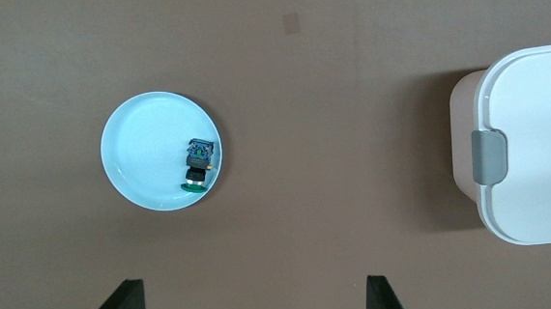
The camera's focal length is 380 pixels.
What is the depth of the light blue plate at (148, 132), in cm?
58.9
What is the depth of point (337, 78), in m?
0.569
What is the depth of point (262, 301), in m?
0.623
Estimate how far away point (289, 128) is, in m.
0.581
